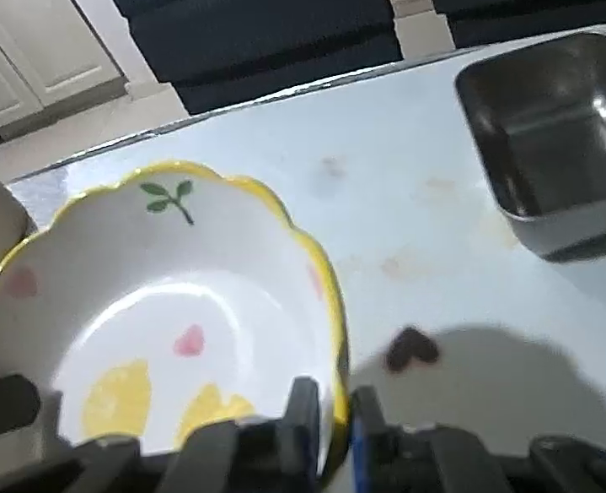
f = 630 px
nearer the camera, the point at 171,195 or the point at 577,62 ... the point at 171,195
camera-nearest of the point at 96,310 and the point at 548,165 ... the point at 96,310
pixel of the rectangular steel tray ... 581,137
